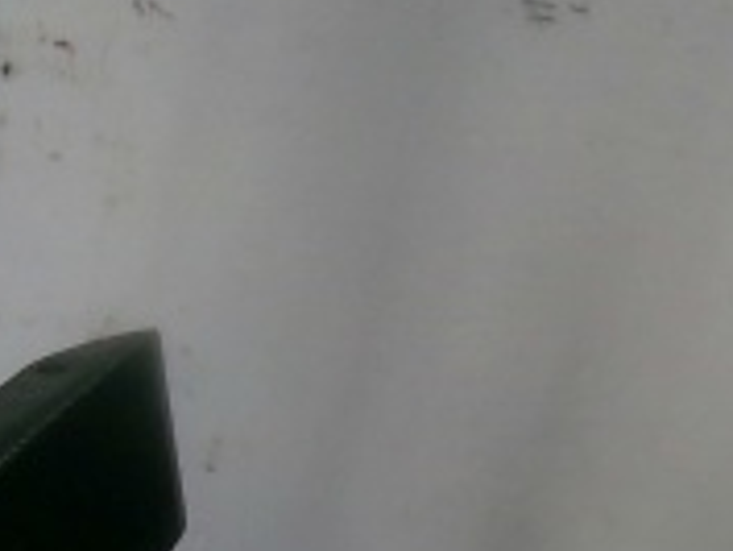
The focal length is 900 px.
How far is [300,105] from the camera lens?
23.1 centimetres

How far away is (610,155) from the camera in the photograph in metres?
0.215

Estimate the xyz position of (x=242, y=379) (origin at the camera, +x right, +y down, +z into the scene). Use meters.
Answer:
(-0.032, 0.027, 0.240)

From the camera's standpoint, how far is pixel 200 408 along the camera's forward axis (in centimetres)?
24.4

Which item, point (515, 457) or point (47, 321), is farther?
point (47, 321)

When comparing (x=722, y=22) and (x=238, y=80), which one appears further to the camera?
(x=238, y=80)

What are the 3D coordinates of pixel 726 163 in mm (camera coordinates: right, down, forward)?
(86, -27, 209)

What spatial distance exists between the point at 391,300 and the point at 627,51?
0.274ft

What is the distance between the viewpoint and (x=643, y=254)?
0.215m

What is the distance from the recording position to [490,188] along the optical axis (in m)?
0.222

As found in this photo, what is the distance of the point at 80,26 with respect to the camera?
242 mm

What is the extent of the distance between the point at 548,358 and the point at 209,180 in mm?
97

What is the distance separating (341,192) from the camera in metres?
0.230

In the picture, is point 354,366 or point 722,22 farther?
point 354,366

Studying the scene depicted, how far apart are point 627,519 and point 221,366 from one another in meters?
0.113

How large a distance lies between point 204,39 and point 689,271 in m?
0.133

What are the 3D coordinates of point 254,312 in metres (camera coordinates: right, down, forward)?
(-0.028, 0.010, 0.238)

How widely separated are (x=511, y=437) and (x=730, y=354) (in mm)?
59

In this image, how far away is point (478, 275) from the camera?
8.83 inches

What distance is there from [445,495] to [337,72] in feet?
0.361

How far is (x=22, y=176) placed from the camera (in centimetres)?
24.9
